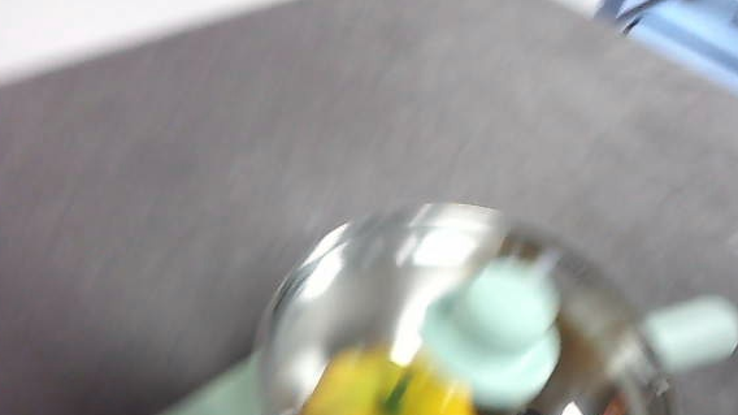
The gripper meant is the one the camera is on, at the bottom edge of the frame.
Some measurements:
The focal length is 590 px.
The TCP must translate sideways to align with the lid at column 429, row 321, by 0.8 centimeters to the right.
In the pointing direction, the distance still to close between the jaws and the lid at column 429, row 321 is 7.6 centimeters.
